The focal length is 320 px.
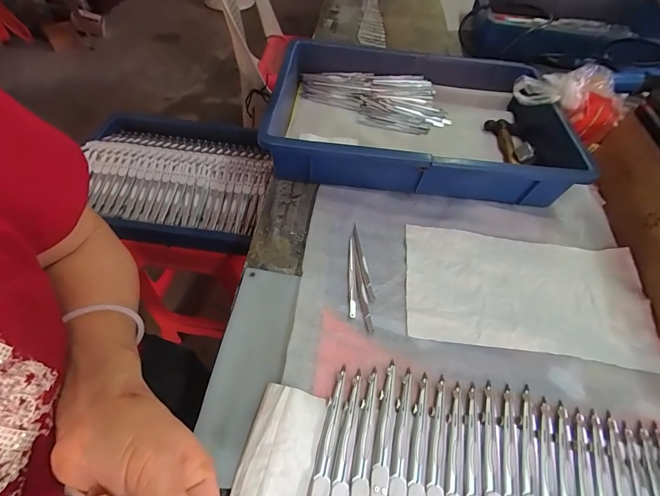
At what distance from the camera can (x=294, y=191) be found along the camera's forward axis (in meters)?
0.448

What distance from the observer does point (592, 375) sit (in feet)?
1.045

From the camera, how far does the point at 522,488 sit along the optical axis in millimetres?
264

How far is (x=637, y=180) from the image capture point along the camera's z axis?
41.7 centimetres

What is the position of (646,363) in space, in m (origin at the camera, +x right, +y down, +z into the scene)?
(0.332, 0.121, 0.332)

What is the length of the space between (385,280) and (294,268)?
0.355 feet

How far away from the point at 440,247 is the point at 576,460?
0.781 ft

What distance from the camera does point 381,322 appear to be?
344mm

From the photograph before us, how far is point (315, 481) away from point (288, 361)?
95 millimetres

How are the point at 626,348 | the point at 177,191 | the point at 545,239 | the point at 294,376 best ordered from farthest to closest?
the point at 177,191, the point at 545,239, the point at 626,348, the point at 294,376

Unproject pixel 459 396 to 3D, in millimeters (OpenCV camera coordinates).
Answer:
(124, 142, 303)

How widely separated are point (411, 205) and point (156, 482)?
38.6 cm

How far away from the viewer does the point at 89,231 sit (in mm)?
308

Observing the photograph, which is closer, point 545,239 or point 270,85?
point 545,239

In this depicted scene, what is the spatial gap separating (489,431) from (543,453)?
0.158 ft

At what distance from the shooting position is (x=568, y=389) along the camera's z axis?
315mm

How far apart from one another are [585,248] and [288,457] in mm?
436

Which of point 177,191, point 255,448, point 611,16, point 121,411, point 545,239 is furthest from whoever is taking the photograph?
point 611,16

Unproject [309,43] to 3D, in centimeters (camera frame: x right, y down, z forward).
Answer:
(-3.5, -35.4, 54.9)

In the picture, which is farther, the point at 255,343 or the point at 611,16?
the point at 611,16

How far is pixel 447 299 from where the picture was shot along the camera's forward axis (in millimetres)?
360

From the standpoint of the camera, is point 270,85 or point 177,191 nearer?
point 177,191

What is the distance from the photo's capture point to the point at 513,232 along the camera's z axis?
0.421 meters
